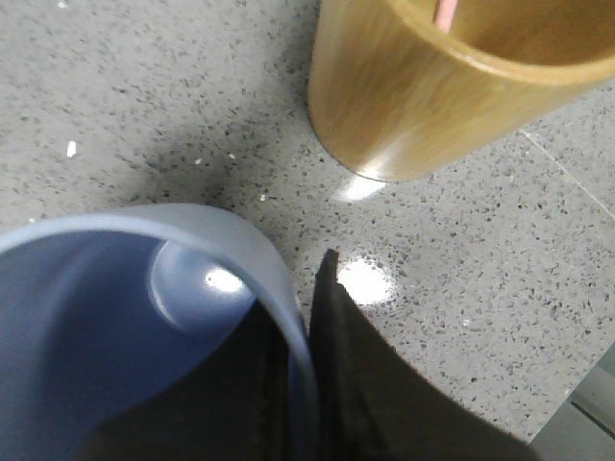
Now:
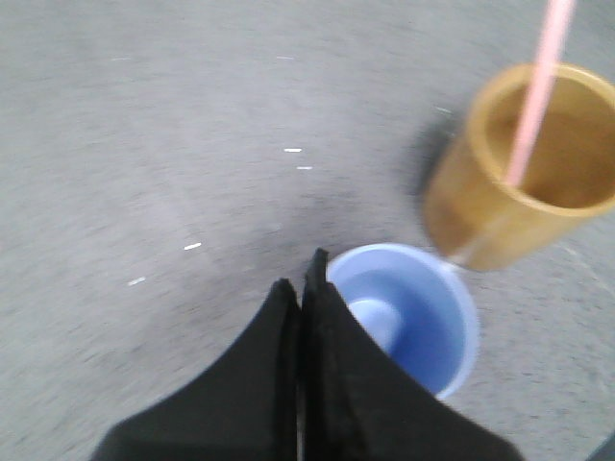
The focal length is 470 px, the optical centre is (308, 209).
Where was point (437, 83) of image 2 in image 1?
out of view
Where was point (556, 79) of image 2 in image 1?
out of view
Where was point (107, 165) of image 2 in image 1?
out of view
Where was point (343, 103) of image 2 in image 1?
out of view
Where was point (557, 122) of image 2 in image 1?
out of view
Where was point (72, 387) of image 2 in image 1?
out of view
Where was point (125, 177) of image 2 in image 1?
out of view
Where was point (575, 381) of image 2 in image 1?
[531, 321]
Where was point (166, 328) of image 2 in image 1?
out of view
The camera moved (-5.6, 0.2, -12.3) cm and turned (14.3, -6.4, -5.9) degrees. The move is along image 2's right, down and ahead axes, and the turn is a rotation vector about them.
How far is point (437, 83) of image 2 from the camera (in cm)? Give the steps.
In image 1: out of view, so can't triangulate
Depth by eye ≈ 37.7 cm
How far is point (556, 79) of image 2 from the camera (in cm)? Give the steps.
In image 1: out of view, so can't triangulate
Depth by eye ≈ 23.2 cm
